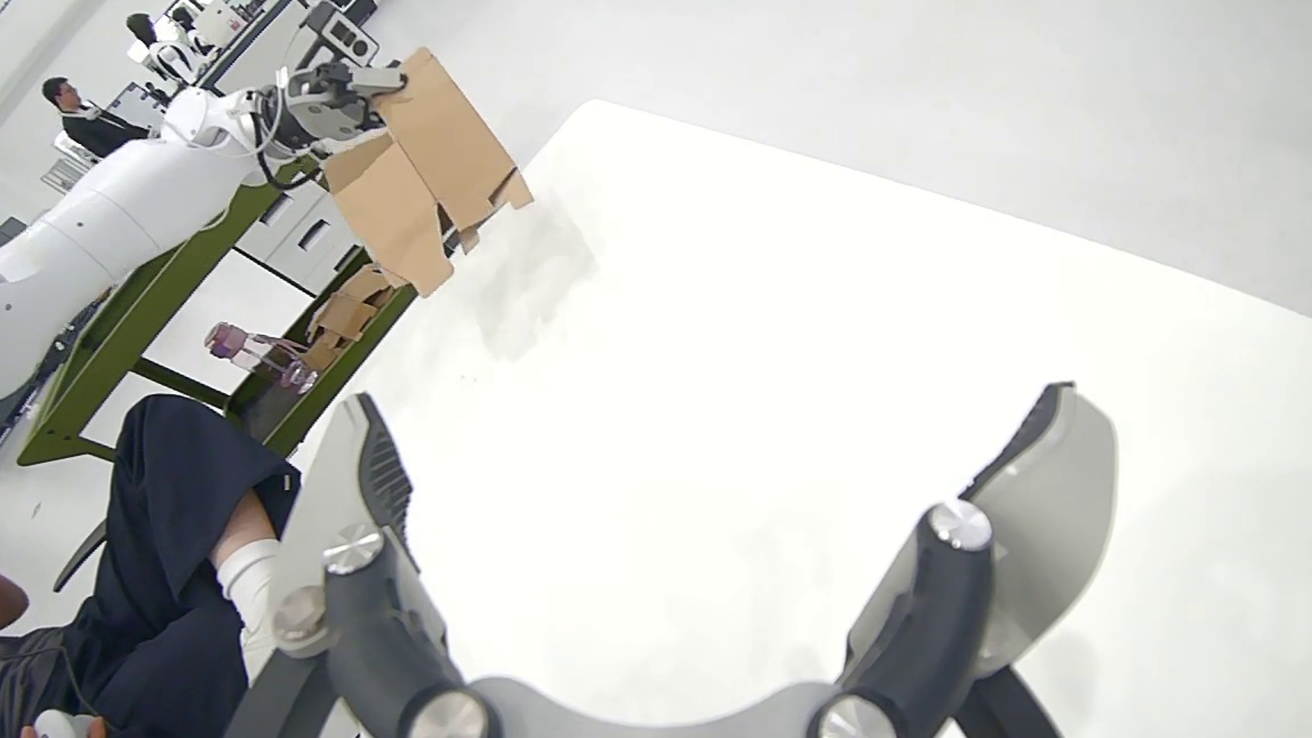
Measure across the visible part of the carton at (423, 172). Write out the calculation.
True span ≈ 15.4 cm
Endpoints: (356, 236), (480, 120)
Apparent span = √((480 - 356)² + (236 - 120)²) = 170 px
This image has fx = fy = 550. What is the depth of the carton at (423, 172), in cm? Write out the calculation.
Depth = focal length × true span / apparent span = 550 × 15.4 / 170 = 49.8 cm
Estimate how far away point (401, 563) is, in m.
0.081
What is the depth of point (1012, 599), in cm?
7.5
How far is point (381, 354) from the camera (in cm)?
68.3
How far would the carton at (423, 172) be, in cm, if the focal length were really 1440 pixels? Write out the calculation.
Depth = focal length × true span / apparent span = 1440 × 15.4 / 170 = 130.4 cm
